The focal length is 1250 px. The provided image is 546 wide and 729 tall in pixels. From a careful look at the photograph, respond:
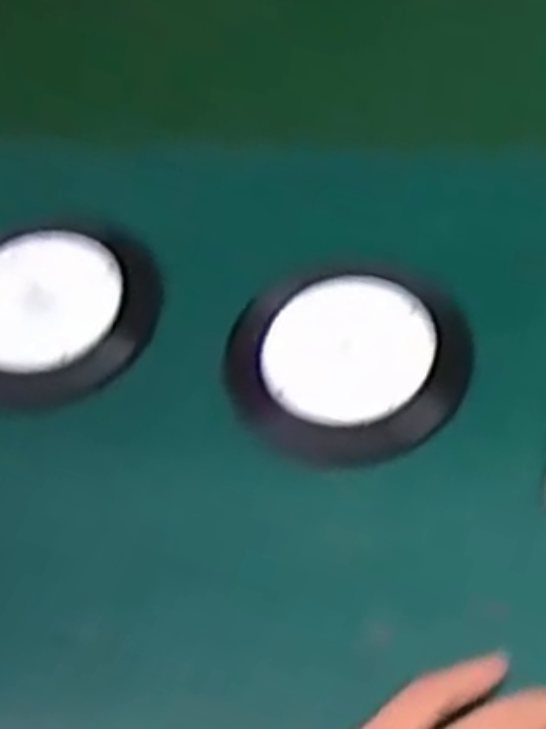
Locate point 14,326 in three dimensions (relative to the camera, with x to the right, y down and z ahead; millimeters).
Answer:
(-108, -16, 542)

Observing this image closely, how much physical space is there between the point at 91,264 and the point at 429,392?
0.529 feet

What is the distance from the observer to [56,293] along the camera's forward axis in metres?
0.553

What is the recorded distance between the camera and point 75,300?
0.552 meters

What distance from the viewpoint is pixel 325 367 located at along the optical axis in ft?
1.706

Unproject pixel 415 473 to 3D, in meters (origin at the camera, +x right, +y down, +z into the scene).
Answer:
(0.056, 0.043, 0.491)

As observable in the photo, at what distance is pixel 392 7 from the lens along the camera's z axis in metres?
0.684

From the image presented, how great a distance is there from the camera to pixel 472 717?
0.399 meters

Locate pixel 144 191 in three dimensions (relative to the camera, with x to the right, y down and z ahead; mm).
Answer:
(-56, -76, 565)

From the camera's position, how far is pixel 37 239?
56.0cm

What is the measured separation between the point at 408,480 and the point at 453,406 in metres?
0.041

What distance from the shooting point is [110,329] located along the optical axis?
1.809 ft

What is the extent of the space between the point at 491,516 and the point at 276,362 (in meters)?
0.113

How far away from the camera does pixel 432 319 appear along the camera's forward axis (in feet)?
1.732

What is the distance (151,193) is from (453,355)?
0.506 feet

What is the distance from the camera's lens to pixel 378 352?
20.59 inches

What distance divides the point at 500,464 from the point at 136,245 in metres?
0.194
